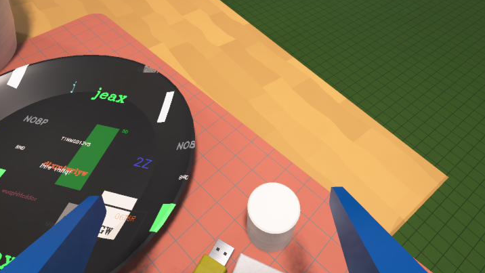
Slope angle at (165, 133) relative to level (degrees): 27 degrees
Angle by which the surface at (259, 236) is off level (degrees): 90 degrees
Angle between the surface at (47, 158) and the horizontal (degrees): 0 degrees
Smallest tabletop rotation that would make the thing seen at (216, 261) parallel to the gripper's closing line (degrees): 59 degrees
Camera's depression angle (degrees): 55 degrees
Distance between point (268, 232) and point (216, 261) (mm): 41 mm
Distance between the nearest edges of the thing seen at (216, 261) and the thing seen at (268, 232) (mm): 12 mm
